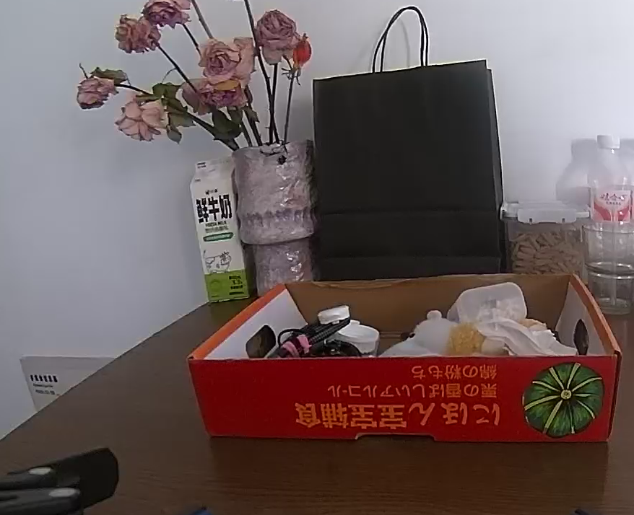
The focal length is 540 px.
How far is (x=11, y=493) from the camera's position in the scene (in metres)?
0.12

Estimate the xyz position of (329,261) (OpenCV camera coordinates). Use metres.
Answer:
(0.018, 0.006, 0.793)

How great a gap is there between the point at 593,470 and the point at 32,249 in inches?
50.57

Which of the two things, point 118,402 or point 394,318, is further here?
point 394,318

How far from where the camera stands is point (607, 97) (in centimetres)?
68.4

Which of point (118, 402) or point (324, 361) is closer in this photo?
point (324, 361)

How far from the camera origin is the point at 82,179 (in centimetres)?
109.6

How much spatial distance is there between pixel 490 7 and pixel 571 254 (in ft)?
1.30

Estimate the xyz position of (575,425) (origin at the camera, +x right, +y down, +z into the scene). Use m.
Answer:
(0.183, 0.115, 0.337)

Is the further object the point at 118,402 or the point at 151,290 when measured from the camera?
the point at 151,290

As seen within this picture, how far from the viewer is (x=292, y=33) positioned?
0.67 meters

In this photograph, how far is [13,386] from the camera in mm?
1379

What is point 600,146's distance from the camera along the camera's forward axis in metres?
0.67

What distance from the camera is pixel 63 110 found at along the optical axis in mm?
1082

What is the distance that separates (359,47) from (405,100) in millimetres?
165

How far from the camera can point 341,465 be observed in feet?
1.20

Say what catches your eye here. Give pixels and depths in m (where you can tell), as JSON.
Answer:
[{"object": "glass", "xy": [611, 265]}, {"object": "white container", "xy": [489, 302], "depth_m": 0.484}, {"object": "white plush toy", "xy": [463, 333], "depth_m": 0.431}, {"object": "red cardboard box", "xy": [406, 402], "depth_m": 0.370}]

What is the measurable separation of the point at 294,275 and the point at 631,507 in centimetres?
62.1
